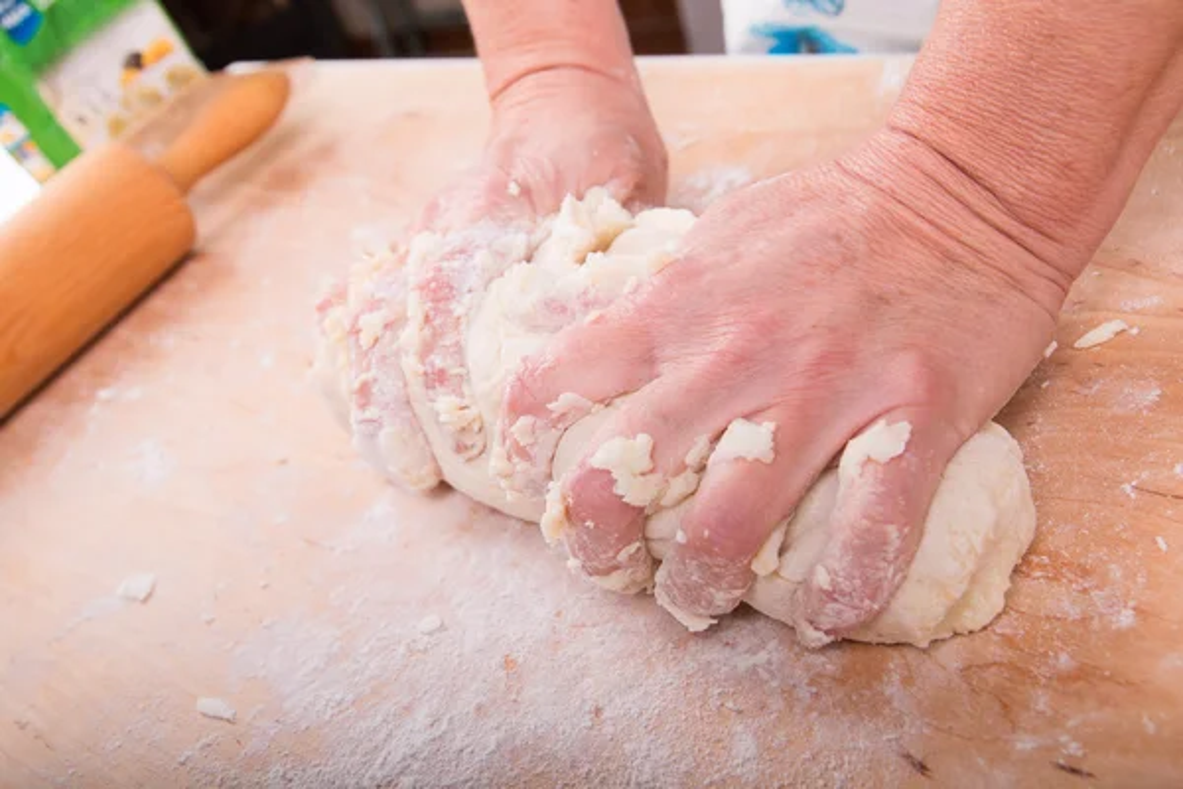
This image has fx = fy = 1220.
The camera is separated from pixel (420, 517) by 49.0 cm.
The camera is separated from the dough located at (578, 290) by 42.0 cm.
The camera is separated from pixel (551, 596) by 44.7 cm.
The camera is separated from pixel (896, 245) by 39.2 cm.
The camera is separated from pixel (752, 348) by 38.0 cm.
